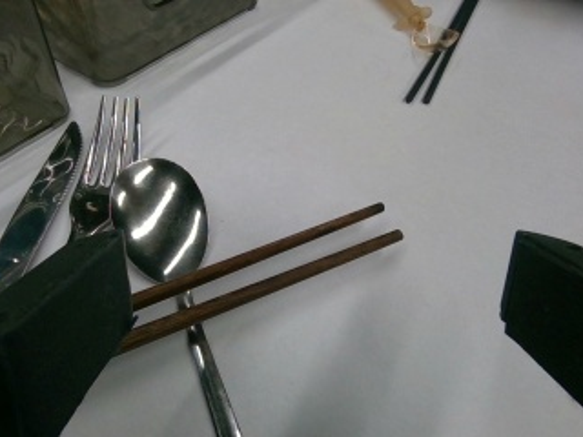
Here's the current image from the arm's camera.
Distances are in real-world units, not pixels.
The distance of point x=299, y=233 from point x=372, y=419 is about 7.0 cm.
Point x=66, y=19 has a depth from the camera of 18.8 cm.
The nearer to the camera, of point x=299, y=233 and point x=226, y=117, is point x=299, y=233.
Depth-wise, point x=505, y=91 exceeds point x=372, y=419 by 14.3 cm.
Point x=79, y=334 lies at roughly 6.8 cm from the camera.
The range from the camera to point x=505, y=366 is 14.7 cm.
